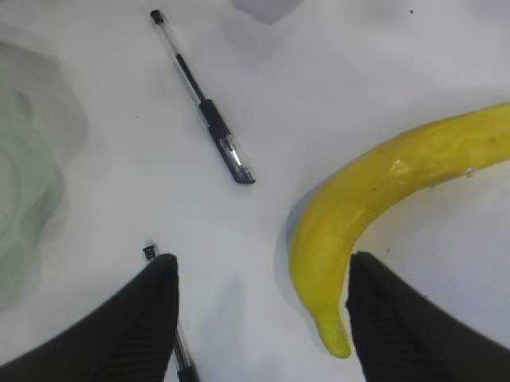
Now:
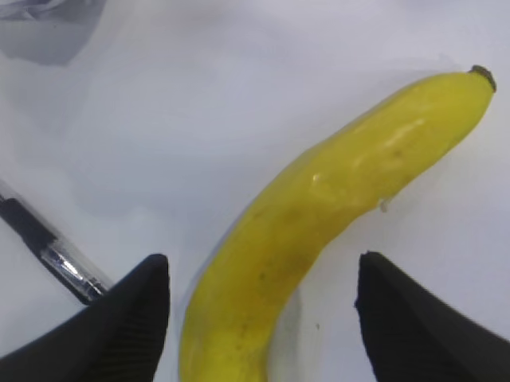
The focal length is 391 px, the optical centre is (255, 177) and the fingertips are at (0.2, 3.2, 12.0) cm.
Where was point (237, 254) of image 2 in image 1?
[361, 170]
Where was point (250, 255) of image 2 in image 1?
[370, 173]
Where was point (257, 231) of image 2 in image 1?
[379, 160]
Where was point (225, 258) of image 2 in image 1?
[352, 171]
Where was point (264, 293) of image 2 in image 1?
[371, 200]
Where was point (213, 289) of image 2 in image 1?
[339, 184]
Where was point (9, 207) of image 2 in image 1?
[206, 104]
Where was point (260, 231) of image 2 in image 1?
[381, 162]
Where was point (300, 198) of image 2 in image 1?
[416, 149]
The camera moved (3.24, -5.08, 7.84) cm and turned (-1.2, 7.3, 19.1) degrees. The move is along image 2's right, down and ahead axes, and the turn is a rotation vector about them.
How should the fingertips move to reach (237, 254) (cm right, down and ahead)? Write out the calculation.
Match in image 1: (361, 170)
Lens distortion: small
Without the rotation = (361, 170) rotated by (1.2, -7.3, -19.1) degrees = (301, 137)
Disparity in y = 137 - 254 = -117 px
Pixels from centre = 137 - 177 = -40 px
Depth = (focal length × move down - pixels from centre × move ahead) / disparity = (391 × (-5.08) - (-40) × 7.84) / (-117) = (-1986.28 - (-313.6)) / (-117) = -1672.68 / (-117) = 14.3 cm
Right of the camera = (x - centre x) × depth / focal length = (237 - 255) × 14.3 / 391 = -0.7 cm
Down from the camera = (y - centre y) × depth / focal length = (254 - 177) × 14.3 / 391 = 2.8 cm
From the fingertips = (right, down, depth) - fingertips = (-0.7, 2.8, 14.3) - (0.2, 3.2, 12.0) = (-0.9, -0.4, 2.3) cm
Between the fingers? no
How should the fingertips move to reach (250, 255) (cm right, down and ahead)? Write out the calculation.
Match in image 1: (370, 173)
Lens distortion: small
Without the rotation = (370, 173) rotated by (1.2, -7.3, -19.1) degrees = (310, 137)
Disparity in y = 137 - 255 = -118 px
Pixels from centre = 137 - 177 = -40 px
Depth = (focal length × move down - pixels from centre × move ahead) / disparity = (391 × (-5.08) - (-40) × 7.84) / (-118) = (-1986.28 - (-313.6)) / (-118) = -1672.68 / (-118) = 14.2 cm
Right of the camera = (x - centre x) × depth / focal length = (250 - 255) × 14.2 / 391 = -0.2 cm
Down from the camera = (y - centre y) × depth / focal length = (255 - 177) × 14.2 / 391 = 2.8 cm
From the fingertips = (right, down, depth) - fingertips = (-0.2, 2.8, 14.2) - (0.2, 3.2, 12.0) = (-0.4, -0.4, 2.2) cm
Between the fingers? no
